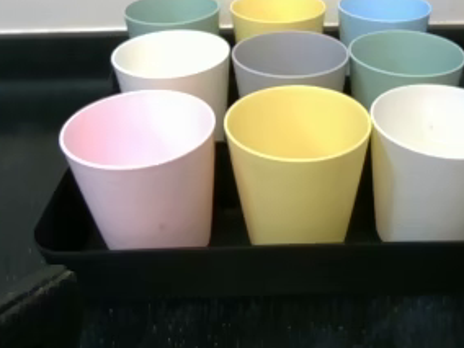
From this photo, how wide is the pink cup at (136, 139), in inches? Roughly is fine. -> I'd put it at 3 in.
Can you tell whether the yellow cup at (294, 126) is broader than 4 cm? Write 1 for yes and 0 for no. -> 1
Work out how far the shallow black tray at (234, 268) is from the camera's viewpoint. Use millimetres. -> Maybe 278 mm.
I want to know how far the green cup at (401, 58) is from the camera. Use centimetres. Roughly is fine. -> Looks like 40 cm.
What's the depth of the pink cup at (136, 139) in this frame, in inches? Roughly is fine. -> The pink cup at (136, 139) sits about 12 in away.
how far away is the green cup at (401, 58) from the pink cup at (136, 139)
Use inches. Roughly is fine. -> Roughly 8 in.
